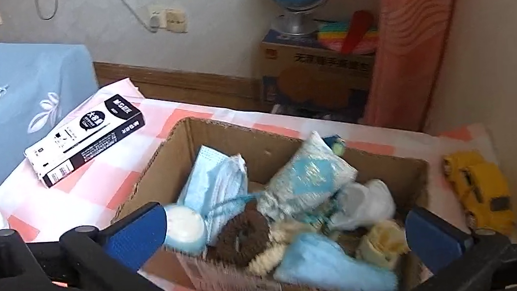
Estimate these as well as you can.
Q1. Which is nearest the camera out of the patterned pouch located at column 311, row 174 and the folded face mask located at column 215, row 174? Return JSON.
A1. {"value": "patterned pouch"}

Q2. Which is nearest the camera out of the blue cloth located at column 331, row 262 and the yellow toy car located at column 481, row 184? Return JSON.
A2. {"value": "blue cloth"}

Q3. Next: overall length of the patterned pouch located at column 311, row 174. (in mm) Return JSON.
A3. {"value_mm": 73}

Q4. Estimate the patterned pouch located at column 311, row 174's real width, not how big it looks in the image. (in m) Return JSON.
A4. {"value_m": 0.041}

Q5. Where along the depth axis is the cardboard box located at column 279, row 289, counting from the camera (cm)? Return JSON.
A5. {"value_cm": 22.5}

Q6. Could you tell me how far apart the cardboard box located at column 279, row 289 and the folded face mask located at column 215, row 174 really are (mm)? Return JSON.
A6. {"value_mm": 127}

